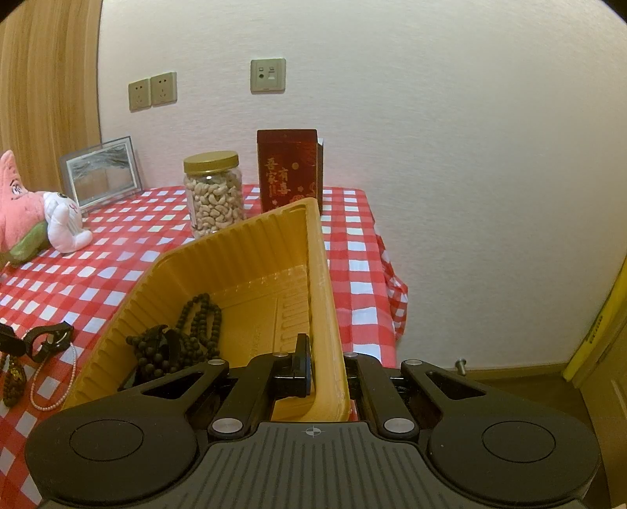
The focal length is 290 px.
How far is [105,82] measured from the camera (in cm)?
57.2

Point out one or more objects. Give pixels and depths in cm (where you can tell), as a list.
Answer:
- yellow tray [251,251]: 30.4 cm
- dark bead necklace [191,352]

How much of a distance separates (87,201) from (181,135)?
311mm

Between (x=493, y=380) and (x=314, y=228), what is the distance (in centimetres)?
126.7

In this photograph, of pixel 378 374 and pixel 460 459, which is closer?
pixel 460 459

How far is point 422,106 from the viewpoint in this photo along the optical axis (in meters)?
0.584

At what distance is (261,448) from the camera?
4.9 cm

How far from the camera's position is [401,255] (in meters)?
0.799

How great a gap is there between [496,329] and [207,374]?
1.111 metres

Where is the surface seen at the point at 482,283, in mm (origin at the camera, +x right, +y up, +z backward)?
(539, -39, -821)

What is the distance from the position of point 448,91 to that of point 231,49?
537 millimetres

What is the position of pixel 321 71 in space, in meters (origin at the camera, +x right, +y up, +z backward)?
(0.020, 0.464, -0.567)

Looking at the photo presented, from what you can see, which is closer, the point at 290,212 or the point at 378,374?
the point at 378,374

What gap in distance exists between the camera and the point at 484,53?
0.476 meters

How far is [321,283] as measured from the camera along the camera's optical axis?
148 mm

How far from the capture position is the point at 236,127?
2.143 feet

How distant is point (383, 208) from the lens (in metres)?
0.734

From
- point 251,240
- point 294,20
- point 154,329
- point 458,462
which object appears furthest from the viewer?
point 294,20
